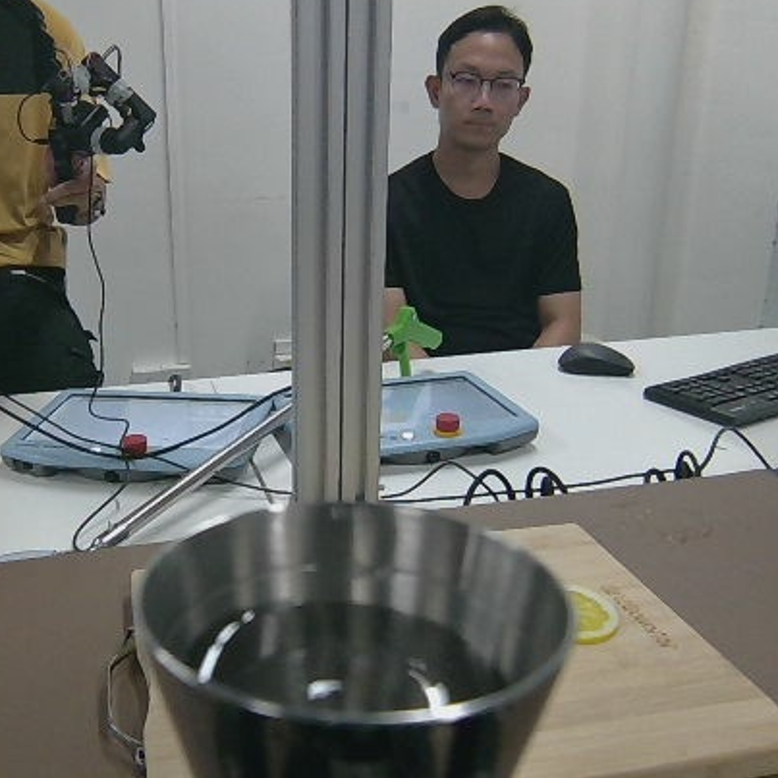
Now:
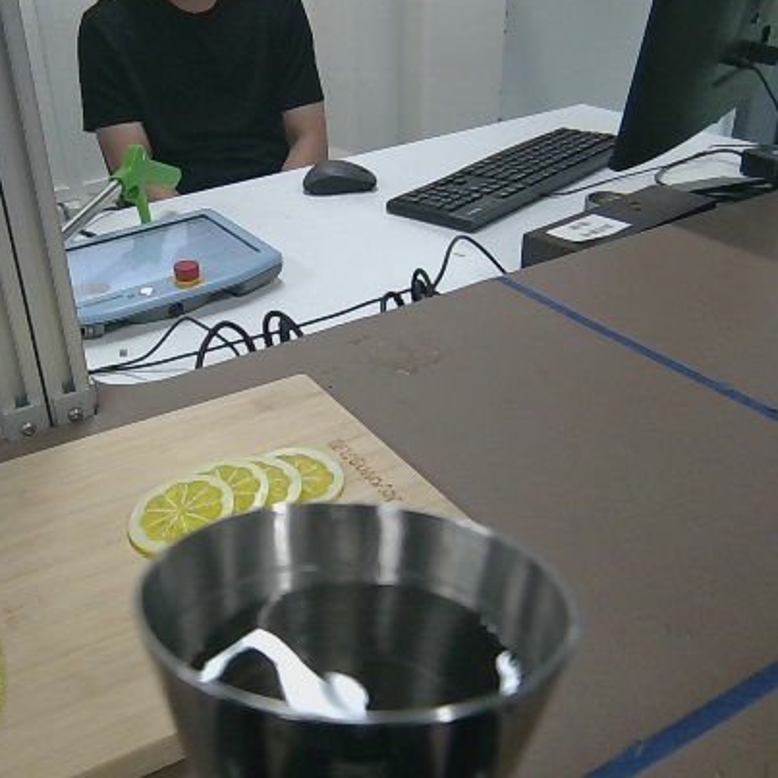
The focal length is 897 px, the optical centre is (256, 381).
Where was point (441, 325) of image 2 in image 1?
[710, 504]
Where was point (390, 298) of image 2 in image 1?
[653, 474]
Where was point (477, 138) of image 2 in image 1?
[741, 340]
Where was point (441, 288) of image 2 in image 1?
[705, 472]
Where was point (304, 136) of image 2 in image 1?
[558, 319]
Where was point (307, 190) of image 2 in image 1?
[563, 367]
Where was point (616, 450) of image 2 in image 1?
out of view
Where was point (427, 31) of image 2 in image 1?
[690, 235]
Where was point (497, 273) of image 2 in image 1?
[763, 467]
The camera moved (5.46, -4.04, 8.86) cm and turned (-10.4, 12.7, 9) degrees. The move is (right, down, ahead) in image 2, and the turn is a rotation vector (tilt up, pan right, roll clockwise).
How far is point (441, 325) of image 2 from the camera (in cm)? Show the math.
In image 1: (710, 504)
Lens distortion: small
Without the rotation = (710, 504) rotated by (10.4, -12.7, -9) degrees = (482, 285)
Shift in x = 482 − 441 = 41 px
Pixels from centre = 482 − 256 = 226 px
Depth = (focal length × move right − pixels from centre × move ahead) / shift = (897 × 5.46 − 226 × 8.86) / 41 = (4897.62 − 2002.36) / 41 = 2895.26 / 41 = 70.6 cm
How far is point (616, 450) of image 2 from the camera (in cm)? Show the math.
In image 1: out of view, so can't triangulate
Depth ≈ 54.2 cm
